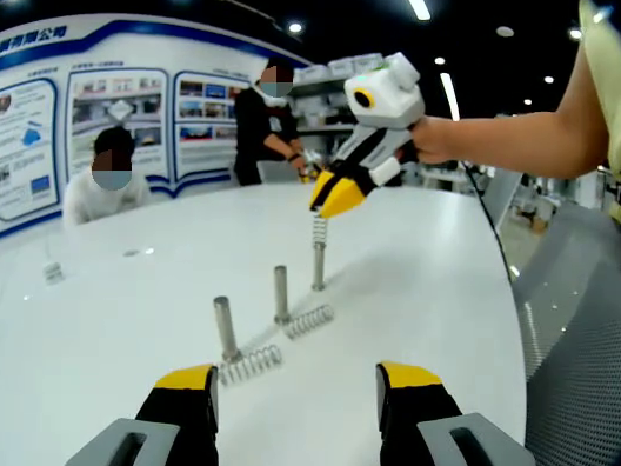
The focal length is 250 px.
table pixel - (x=228, y=244)
